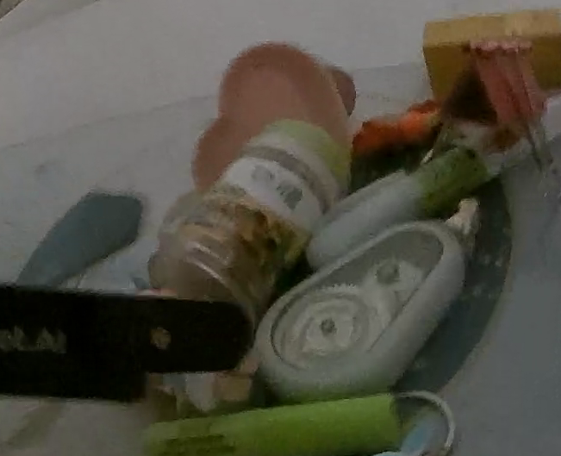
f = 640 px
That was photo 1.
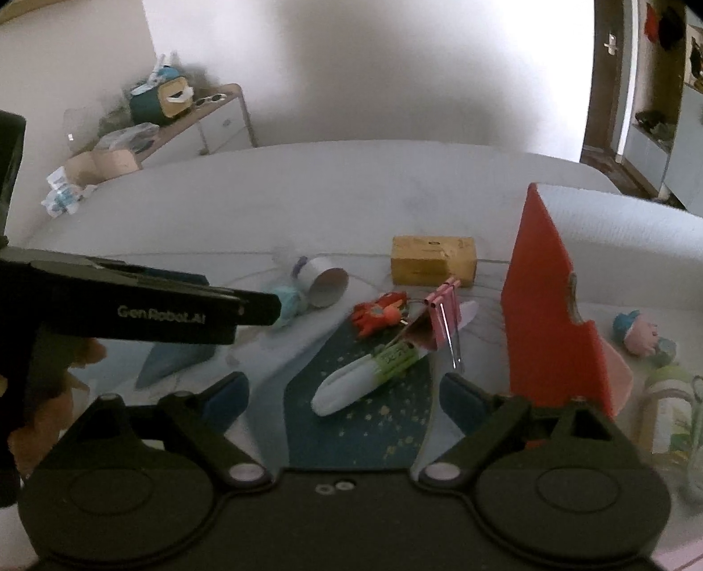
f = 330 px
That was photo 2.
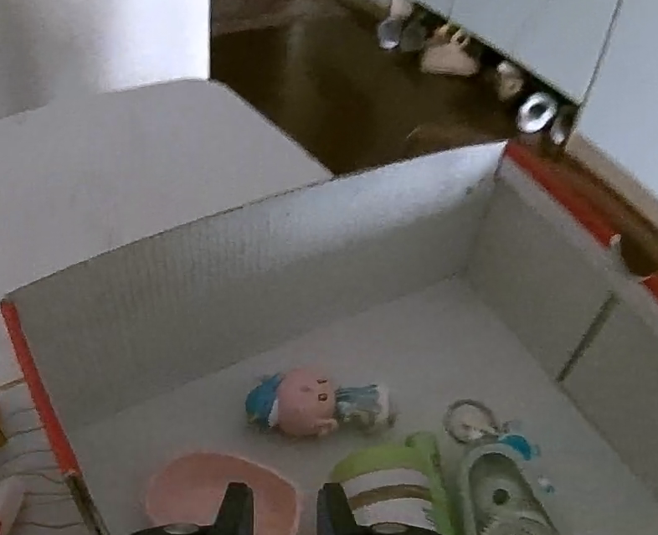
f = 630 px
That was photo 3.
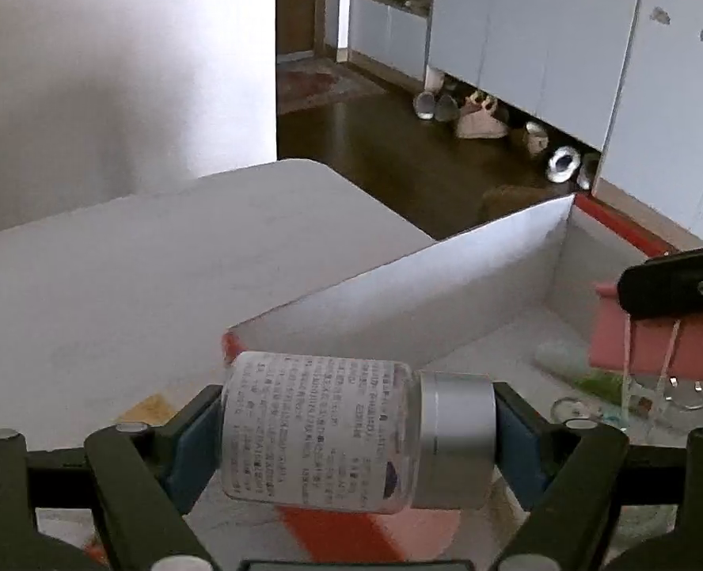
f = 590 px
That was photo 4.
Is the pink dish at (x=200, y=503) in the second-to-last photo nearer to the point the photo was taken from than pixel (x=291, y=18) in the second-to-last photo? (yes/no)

yes

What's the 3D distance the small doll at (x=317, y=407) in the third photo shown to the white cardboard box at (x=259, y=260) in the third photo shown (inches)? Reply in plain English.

The white cardboard box at (x=259, y=260) in the third photo shown lies at a distance from the small doll at (x=317, y=407) in the third photo shown of about 2.9 inches.

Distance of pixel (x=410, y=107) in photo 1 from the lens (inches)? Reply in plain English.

The camera depth at pixel (x=410, y=107) in photo 1 is 11.2 inches.

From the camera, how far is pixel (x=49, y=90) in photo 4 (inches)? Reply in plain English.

Along the camera's viewing axis, pixel (x=49, y=90) in photo 4 is 37.1 inches out.

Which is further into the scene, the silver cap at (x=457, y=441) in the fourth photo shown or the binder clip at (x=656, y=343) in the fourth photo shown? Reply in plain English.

Checking the silver cap at (x=457, y=441) in the fourth photo shown against the binder clip at (x=656, y=343) in the fourth photo shown, the farther from the camera turns out to be the binder clip.

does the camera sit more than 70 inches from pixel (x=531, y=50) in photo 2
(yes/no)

no

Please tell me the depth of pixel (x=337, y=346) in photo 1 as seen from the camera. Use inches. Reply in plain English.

The z-distance from the camera to pixel (x=337, y=346) in photo 1 is 7.9 inches.

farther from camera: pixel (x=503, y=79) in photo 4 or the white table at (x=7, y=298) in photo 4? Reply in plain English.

Of pixel (x=503, y=79) in photo 4 and the white table at (x=7, y=298) in photo 4, the more distant from the viewpoint is pixel (x=503, y=79) in photo 4.

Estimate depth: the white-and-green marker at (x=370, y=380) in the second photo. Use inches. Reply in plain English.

The picture puts the white-and-green marker at (x=370, y=380) in the second photo at a depth of 7.8 inches.

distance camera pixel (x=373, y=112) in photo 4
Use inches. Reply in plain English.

In camera coordinates, pixel (x=373, y=112) in photo 4 has a depth of 93.9 inches.

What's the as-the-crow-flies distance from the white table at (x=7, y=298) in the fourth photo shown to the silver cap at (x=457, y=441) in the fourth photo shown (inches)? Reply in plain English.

Between the white table at (x=7, y=298) in the fourth photo shown and the silver cap at (x=457, y=441) in the fourth photo shown, the distance is 16.8 inches.

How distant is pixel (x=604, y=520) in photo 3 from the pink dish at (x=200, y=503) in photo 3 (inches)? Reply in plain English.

The pink dish at (x=200, y=503) in photo 3 and pixel (x=604, y=520) in photo 3 are 8.1 inches apart.

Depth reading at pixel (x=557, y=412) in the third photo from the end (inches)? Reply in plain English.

The camera is separated from pixel (x=557, y=412) in the third photo from the end by 3.0 inches.

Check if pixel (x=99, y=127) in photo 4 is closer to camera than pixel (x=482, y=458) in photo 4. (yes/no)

no

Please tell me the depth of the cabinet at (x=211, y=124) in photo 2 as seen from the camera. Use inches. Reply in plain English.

In camera coordinates, the cabinet at (x=211, y=124) in photo 2 has a depth of 32.9 inches.

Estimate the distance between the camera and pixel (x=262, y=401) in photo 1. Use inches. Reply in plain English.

Pixel (x=262, y=401) in photo 1 is at a depth of 8.1 inches.

